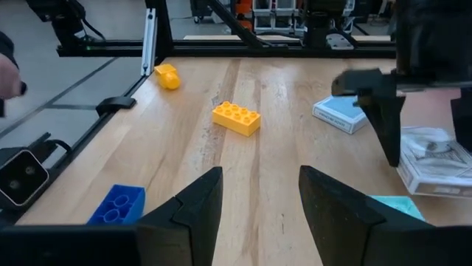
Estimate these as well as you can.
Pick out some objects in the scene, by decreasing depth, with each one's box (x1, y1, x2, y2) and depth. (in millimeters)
1. yellow plastic toy: [154, 64, 181, 89], 427 mm
2. yellow toy brick: [212, 101, 261, 137], 323 mm
3. white cardboard box: [397, 127, 472, 197], 224 mm
4. blue toy brick: [87, 185, 145, 225], 214 mm

